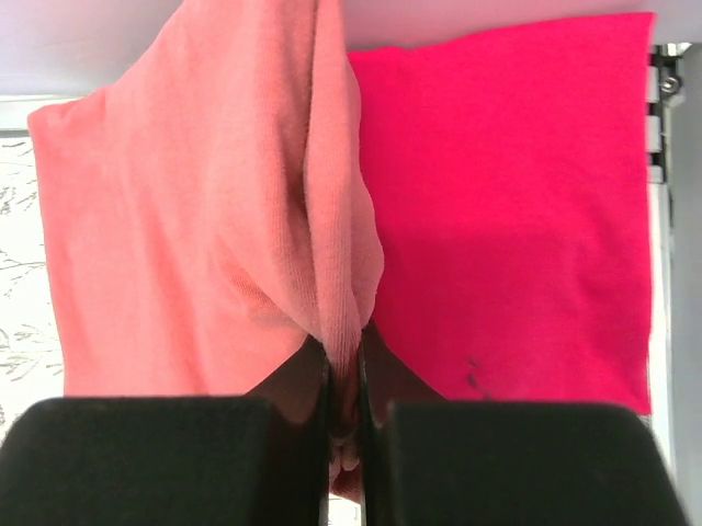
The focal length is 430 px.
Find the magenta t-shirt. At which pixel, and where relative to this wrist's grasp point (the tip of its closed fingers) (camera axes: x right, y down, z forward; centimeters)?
[516,197], offset (8.1, -5.3, 6.0)

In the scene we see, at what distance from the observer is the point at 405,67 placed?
0.715ft

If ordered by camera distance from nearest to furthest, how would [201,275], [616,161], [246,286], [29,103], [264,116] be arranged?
[264,116], [246,286], [201,275], [616,161], [29,103]

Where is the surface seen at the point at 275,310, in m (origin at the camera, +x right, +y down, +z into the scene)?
(-0.024, 0.014, 0.140)

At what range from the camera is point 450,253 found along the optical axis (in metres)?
0.212

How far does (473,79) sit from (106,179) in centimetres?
18.4

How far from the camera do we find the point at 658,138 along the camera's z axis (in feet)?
0.773

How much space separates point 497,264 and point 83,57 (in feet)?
0.818

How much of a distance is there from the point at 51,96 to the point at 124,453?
1.094 ft

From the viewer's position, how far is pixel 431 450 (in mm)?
31

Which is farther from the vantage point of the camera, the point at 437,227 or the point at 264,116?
the point at 437,227

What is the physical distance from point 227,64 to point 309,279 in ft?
0.283

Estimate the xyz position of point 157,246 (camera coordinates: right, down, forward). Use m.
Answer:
(-0.083, -0.009, 0.184)

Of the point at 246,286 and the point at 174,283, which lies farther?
the point at 174,283

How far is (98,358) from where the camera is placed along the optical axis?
209mm

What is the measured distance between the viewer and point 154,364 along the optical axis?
190mm

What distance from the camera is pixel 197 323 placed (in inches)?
6.90

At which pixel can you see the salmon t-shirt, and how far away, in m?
(199, 219), 0.169 m

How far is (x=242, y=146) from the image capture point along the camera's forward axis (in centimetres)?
12.6
